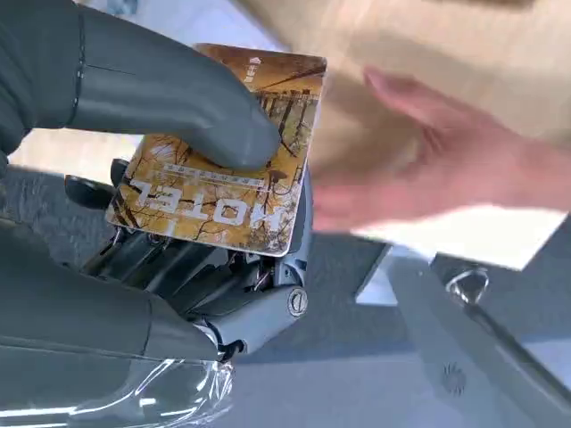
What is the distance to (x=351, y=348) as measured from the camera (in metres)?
1.84

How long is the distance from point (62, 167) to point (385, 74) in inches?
8.40

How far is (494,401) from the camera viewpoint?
1117 mm

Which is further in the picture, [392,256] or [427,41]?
[392,256]

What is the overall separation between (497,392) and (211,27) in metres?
1.28

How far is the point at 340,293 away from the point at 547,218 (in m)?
1.18

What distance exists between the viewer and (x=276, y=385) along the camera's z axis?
1.76 metres

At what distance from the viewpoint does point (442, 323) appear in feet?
4.30

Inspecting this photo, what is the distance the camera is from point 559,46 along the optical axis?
321mm

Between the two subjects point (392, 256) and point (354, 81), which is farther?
point (392, 256)

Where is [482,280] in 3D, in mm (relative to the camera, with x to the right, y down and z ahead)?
(958, 324, 1905)

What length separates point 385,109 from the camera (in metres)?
0.29

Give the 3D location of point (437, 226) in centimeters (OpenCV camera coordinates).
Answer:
(15.0, 1.3, 38.6)

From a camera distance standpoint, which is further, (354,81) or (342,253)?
(342,253)

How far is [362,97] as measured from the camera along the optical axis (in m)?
0.28

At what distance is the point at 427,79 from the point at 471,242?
0.21 m

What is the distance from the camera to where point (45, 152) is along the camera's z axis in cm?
21.0

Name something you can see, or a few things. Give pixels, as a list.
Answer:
- card (207, 198)
